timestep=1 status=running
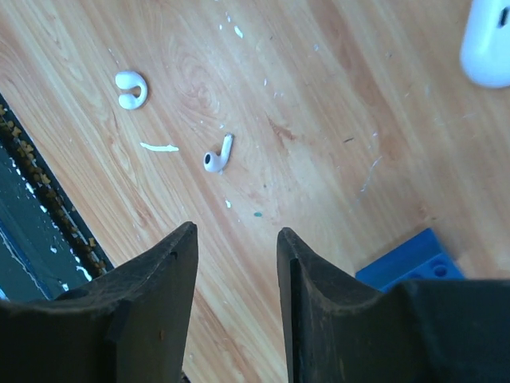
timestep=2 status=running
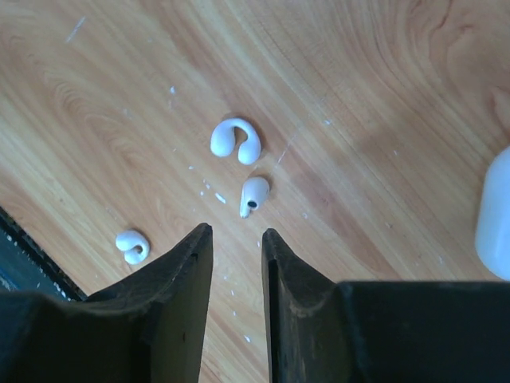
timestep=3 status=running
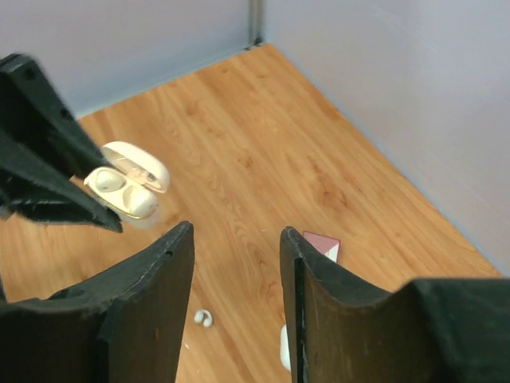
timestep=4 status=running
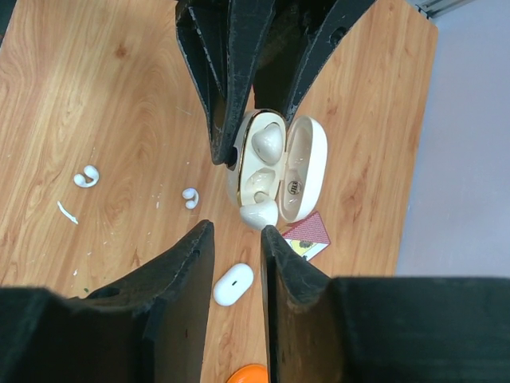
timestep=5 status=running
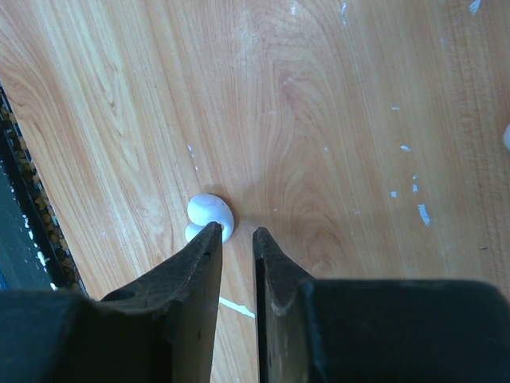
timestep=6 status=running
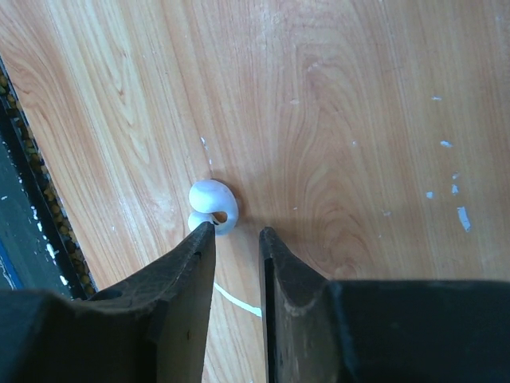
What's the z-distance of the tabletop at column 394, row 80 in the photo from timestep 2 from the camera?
150mm.
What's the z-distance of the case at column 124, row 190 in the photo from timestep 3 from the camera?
217mm.
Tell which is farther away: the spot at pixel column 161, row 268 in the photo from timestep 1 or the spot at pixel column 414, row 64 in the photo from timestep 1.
The spot at pixel column 414, row 64 in the photo from timestep 1.
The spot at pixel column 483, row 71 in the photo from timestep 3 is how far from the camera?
457mm.
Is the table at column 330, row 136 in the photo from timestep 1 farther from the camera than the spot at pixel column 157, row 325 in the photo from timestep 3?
Yes.
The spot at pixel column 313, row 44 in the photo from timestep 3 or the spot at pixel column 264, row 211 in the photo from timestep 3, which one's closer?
The spot at pixel column 264, row 211 in the photo from timestep 3.
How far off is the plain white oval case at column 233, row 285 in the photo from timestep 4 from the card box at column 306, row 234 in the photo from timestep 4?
146mm.
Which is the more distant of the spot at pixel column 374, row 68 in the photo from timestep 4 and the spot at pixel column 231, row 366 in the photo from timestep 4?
The spot at pixel column 374, row 68 in the photo from timestep 4.
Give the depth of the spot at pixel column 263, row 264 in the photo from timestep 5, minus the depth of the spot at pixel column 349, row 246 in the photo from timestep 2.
-100mm.
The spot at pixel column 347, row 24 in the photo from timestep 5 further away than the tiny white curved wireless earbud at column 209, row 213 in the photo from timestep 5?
No.
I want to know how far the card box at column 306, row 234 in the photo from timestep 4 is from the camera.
548mm.
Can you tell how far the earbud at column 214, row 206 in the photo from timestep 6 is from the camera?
150mm.
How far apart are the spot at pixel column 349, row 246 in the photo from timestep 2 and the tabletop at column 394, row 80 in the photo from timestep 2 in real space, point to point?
94mm.
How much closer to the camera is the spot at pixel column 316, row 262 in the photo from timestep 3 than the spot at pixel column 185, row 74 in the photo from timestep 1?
154mm.
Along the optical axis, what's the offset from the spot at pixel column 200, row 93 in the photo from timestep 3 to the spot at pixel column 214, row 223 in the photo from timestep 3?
-161mm.
